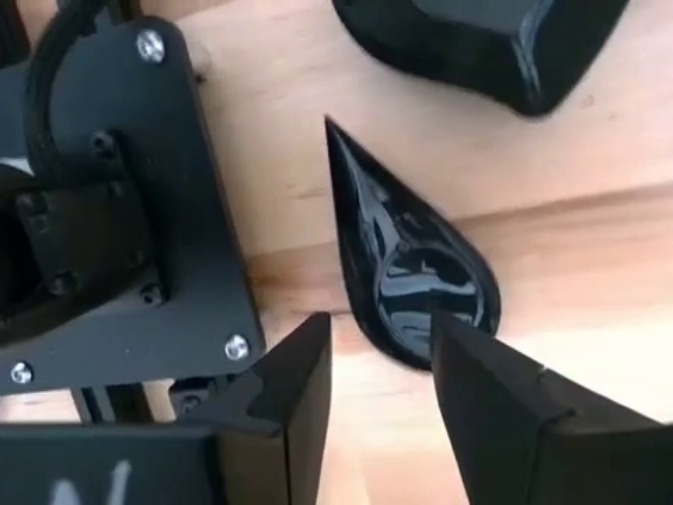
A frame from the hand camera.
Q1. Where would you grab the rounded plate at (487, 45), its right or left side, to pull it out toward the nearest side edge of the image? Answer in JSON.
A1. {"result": "right"}

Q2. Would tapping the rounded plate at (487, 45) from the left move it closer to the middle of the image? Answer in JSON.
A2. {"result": "no"}

